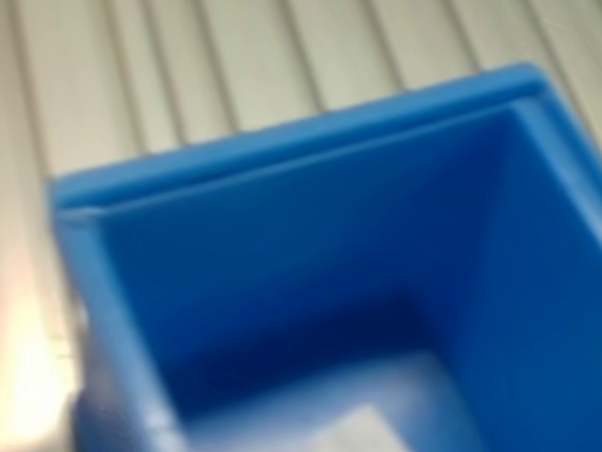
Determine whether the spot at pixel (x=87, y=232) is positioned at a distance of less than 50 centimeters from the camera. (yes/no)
Yes
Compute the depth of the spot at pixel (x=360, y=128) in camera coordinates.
The spot at pixel (x=360, y=128) sits about 28.5 centimeters away.
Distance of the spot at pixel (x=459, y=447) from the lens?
37.9 centimeters or so.
